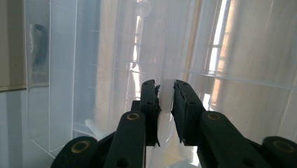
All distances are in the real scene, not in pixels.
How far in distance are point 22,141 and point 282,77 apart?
1.455m

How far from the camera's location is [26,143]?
1103 mm

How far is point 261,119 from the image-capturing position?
227 millimetres

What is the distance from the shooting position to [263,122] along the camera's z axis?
22.6 cm

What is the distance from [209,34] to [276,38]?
0.088m

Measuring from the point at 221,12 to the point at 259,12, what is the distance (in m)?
0.050

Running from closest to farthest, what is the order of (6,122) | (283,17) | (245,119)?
(283,17) → (245,119) → (6,122)

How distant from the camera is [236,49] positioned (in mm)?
233

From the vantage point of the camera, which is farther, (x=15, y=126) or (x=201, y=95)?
(x=15, y=126)

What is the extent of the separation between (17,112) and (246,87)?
4.345 ft

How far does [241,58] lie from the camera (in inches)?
9.07

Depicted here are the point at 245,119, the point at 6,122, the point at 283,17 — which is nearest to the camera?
the point at 283,17

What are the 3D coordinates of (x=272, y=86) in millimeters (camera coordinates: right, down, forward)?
(178, 4, 216)

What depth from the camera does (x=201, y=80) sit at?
0.263 metres

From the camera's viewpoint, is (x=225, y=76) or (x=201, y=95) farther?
(x=201, y=95)

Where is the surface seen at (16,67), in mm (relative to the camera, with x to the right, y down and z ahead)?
(-879, -108, 1002)

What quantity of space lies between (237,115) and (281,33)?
13.1 centimetres

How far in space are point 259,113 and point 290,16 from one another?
0.138 m

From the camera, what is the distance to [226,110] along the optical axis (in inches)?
9.77

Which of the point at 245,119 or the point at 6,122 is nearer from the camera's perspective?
the point at 245,119

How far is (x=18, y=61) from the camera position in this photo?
1006 millimetres

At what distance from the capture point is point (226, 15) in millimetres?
234

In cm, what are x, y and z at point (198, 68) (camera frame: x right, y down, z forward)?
(8.5, -2.7, 26.3)
